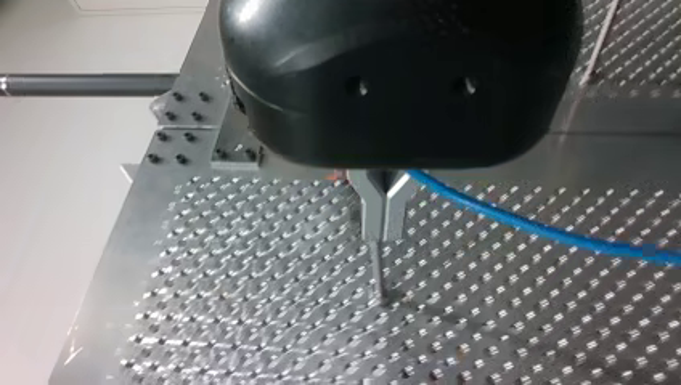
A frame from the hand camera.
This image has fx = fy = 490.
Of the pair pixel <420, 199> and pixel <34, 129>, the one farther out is pixel <34, 129>.
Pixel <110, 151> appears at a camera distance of 1.54 m.
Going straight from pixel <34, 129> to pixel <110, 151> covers 0.32 m.
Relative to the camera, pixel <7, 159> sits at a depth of 1.56 m.
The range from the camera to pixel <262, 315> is 0.39 m.
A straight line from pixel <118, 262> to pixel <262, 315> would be 0.15 m long.
